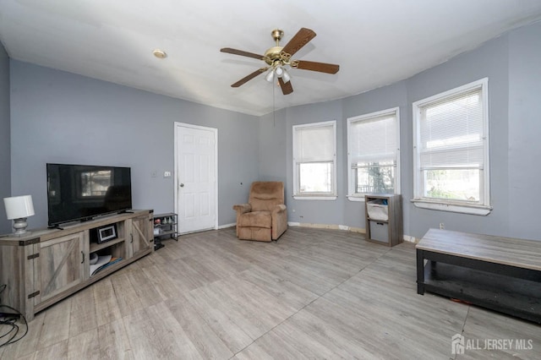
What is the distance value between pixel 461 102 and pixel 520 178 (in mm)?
1154

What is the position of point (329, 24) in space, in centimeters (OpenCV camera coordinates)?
(59, -157, 201)

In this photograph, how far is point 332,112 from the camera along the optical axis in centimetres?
411

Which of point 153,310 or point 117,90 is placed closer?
point 153,310

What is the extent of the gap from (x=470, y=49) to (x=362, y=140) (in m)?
1.76

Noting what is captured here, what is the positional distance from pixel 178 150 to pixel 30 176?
75.1 inches

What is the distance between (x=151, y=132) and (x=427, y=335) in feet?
14.1

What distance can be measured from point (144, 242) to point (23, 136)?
6.43ft

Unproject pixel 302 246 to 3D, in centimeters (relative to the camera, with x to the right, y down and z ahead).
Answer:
(51, 107, 320)

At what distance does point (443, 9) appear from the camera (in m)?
1.88

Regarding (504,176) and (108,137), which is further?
(108,137)

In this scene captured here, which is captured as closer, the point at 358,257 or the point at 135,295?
the point at 135,295

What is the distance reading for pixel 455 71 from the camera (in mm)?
2670

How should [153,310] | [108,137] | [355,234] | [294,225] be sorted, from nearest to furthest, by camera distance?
1. [153,310]
2. [108,137]
3. [355,234]
4. [294,225]

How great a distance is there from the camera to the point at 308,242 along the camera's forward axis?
3.35 m

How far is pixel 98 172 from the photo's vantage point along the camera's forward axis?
2502 mm

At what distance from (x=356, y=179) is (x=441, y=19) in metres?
2.50

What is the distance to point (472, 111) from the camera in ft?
8.43

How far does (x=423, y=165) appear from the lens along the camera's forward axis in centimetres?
311

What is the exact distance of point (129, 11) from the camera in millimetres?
1823

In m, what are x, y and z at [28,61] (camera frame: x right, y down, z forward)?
(-3.07, -1.50, 2.52)

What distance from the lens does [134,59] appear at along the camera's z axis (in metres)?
2.57

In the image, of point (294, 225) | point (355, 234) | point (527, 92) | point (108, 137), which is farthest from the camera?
point (294, 225)
